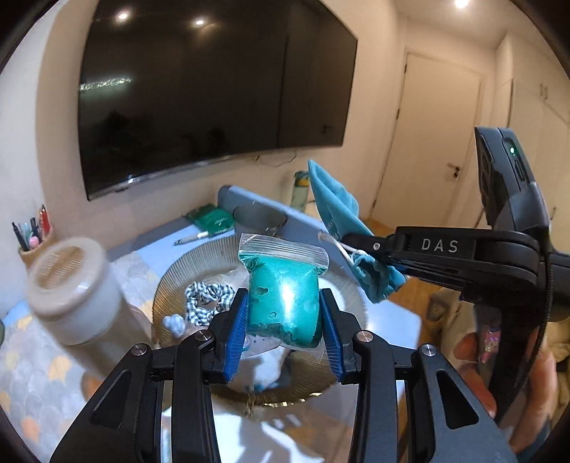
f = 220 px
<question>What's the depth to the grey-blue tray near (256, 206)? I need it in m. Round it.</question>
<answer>0.48 m</answer>
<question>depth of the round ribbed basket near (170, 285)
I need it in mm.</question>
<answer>261 mm</answer>
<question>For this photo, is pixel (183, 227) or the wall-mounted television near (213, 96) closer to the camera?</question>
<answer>The wall-mounted television near (213, 96)</answer>
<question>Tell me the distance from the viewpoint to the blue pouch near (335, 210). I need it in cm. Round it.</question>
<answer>16 cm</answer>
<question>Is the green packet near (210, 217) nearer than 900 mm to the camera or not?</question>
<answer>Yep</answer>
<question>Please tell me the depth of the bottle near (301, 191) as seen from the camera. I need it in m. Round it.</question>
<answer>0.82 m</answer>
